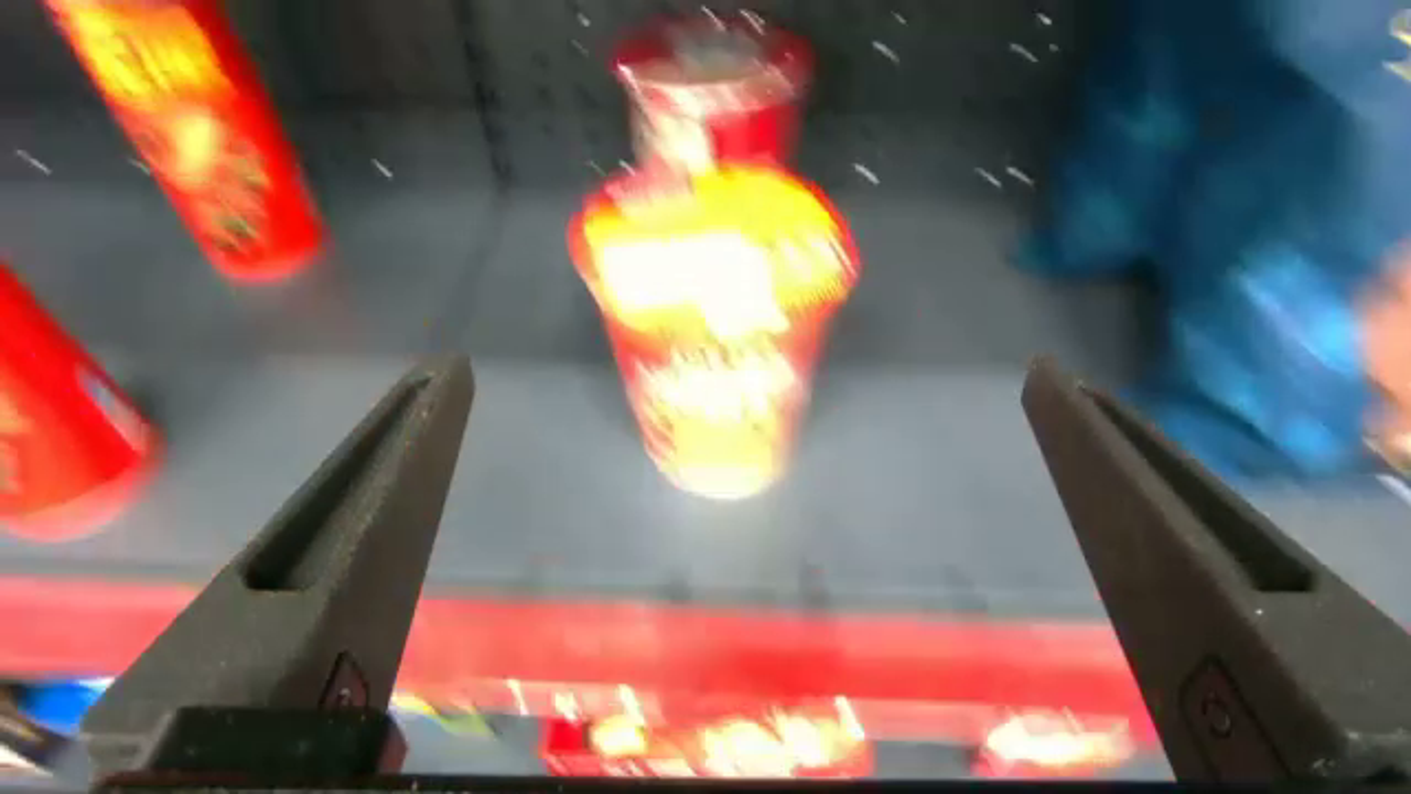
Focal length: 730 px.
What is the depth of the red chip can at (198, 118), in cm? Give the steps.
Real size ≈ 7.1 cm
Opposite edges: (141, 154), (257, 82)
Size in the image = sqrt((257 - 141)^2 + (154 - 82)^2) = 137 px
Distance = focal length * real size / size in the image = 730 * 7.1 / 137 = 37.8 cm
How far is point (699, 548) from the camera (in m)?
0.309
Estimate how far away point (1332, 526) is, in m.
0.307
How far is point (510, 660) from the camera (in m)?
0.297
